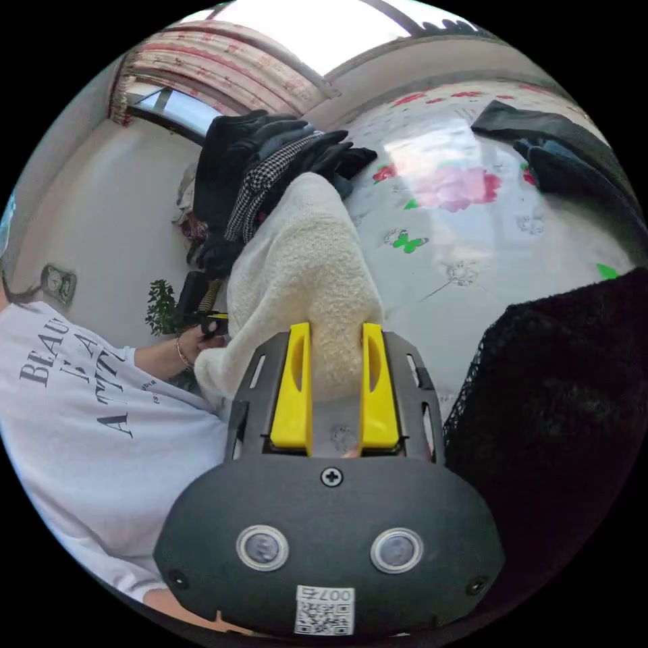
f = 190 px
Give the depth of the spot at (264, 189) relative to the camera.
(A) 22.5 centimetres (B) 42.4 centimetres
B
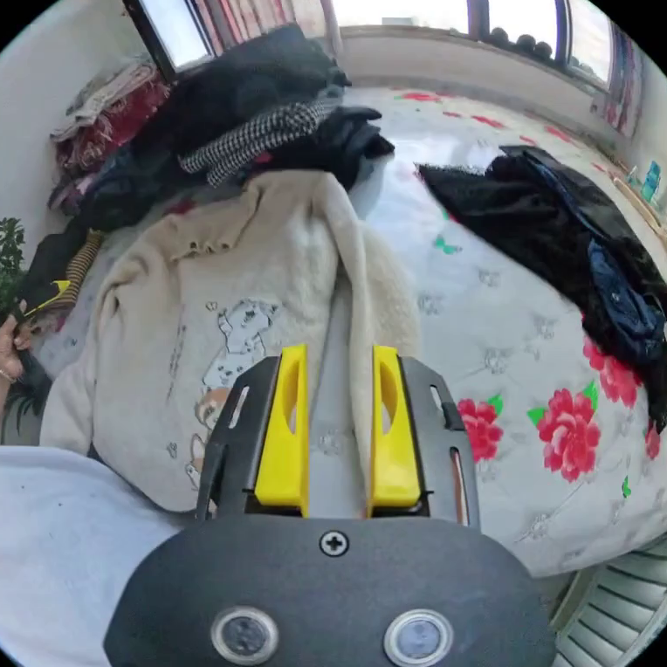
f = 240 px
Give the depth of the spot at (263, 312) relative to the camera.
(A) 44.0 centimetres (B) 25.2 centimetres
A
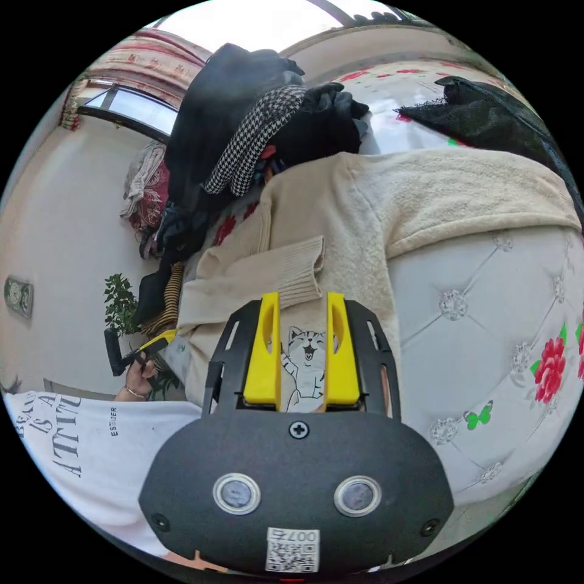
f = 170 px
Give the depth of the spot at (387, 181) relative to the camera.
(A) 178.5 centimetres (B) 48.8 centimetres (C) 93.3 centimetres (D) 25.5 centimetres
D
